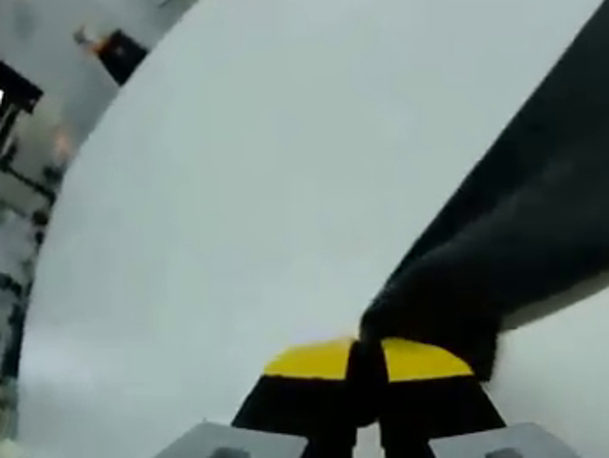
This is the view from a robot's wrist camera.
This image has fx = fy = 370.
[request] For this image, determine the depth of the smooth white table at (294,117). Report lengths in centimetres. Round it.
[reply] 25
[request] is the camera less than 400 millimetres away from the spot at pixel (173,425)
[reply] Yes.
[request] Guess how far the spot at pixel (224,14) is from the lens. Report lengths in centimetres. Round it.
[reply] 53
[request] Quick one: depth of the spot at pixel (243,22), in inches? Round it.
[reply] 17
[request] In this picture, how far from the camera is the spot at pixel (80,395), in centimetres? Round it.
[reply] 40
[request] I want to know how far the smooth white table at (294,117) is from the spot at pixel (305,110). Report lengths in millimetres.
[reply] 10
